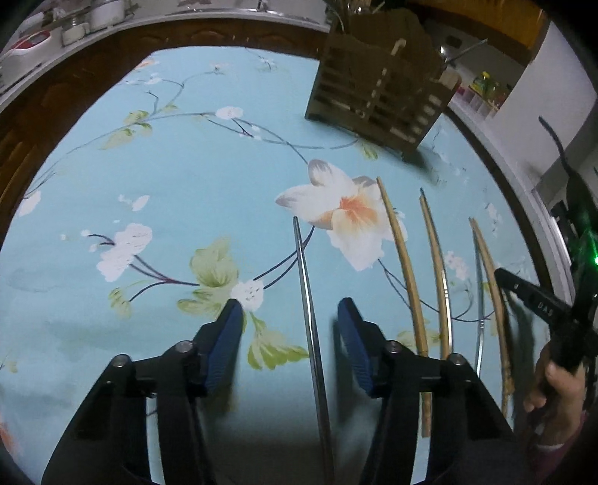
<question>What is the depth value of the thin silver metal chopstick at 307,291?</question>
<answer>14.0 cm, roughly.</answer>
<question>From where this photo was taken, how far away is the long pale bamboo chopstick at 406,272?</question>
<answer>Roughly 16.4 cm from the viewpoint.</answer>
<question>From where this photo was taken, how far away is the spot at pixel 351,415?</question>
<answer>Roughly 10.6 cm.</answer>
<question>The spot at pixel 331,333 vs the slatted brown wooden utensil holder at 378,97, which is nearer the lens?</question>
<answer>The spot at pixel 331,333 is in front.</answer>
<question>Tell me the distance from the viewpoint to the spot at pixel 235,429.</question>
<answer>Roughly 9.1 cm.</answer>
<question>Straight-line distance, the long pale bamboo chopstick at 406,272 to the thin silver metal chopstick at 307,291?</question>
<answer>Just about 8.5 cm.</answer>
